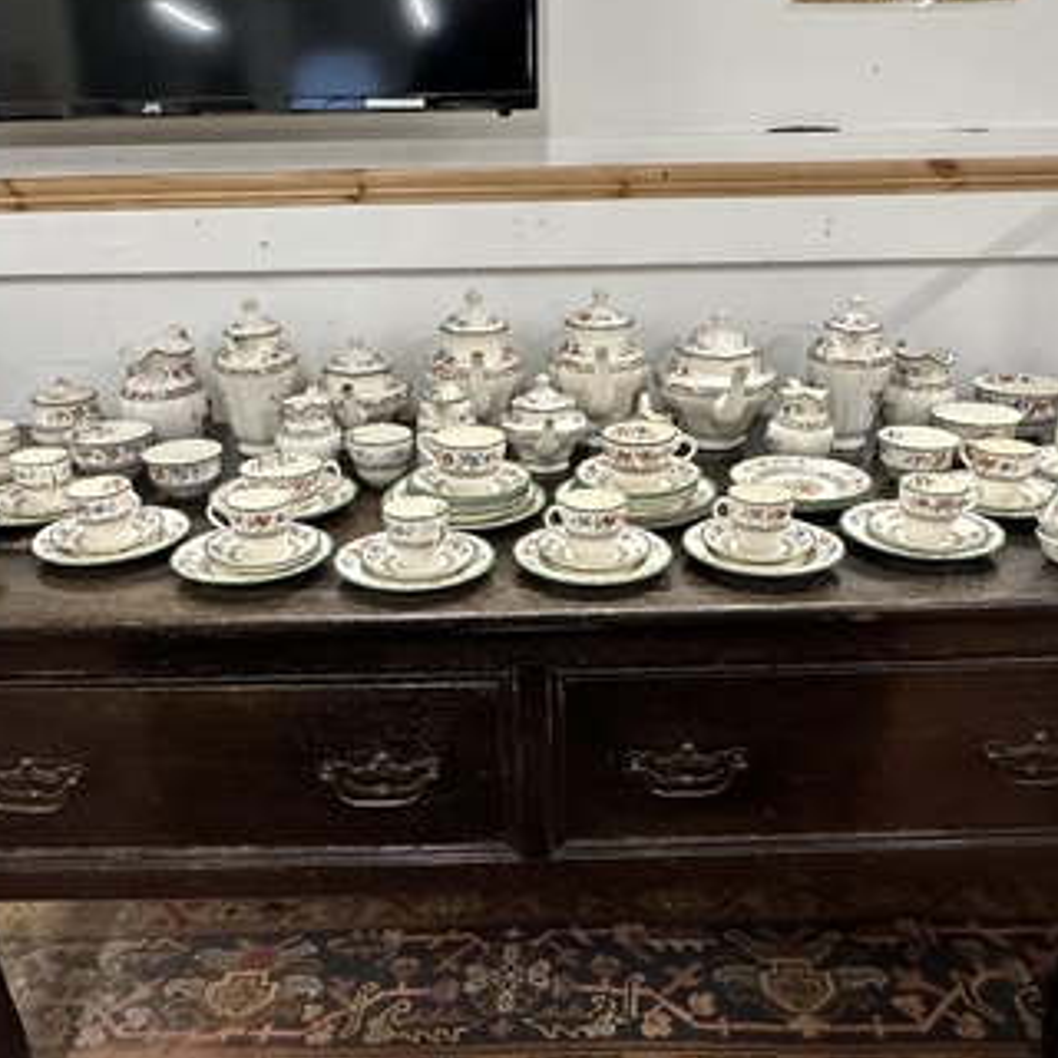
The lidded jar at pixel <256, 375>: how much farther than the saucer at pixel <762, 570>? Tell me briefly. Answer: The lidded jar at pixel <256, 375> is 315 mm farther back.
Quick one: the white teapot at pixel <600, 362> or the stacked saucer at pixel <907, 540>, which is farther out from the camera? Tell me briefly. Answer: Probably the white teapot.
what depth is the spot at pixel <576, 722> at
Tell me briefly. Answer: 1174 mm or so.
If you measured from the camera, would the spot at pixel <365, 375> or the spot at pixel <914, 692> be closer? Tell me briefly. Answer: Going with the spot at pixel <914, 692>.
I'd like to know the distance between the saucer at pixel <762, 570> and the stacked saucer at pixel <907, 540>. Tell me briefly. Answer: Roughly 172 mm in a straight line.
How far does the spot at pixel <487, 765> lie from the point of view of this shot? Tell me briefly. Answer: That's 1194 mm.
